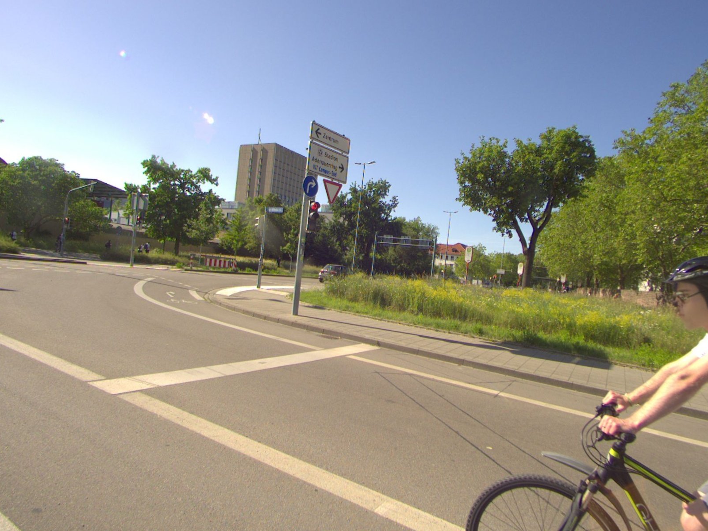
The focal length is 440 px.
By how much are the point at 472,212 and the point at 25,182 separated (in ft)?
123

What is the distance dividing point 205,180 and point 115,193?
102 ft

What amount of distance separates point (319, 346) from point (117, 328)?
3.80 meters

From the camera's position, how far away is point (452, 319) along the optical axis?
13.6 meters

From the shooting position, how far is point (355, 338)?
10150 mm

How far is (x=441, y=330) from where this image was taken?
1207 centimetres

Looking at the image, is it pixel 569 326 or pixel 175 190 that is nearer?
pixel 569 326

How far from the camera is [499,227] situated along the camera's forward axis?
2541 centimetres

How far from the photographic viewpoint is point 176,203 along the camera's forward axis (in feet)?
166

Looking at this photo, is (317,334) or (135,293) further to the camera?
(135,293)

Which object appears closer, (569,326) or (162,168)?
(569,326)

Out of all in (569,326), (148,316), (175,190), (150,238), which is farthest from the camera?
(150,238)

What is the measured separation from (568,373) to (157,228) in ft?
164

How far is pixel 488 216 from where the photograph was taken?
26.1m

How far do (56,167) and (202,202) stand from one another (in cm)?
1587

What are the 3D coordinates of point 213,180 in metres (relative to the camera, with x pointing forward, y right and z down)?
(55.78, -17.75, -10.34)

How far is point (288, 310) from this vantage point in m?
13.2

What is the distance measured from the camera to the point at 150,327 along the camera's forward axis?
8.58m

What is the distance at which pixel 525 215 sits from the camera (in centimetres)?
2703

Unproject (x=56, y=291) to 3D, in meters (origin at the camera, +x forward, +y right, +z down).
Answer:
(11.93, -8.12, 0.70)

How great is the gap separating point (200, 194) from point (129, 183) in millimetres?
8053

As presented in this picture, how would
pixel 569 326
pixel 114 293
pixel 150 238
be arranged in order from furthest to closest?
pixel 150 238, pixel 114 293, pixel 569 326

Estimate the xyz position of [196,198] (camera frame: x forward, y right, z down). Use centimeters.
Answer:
(5577, -1995, -818)
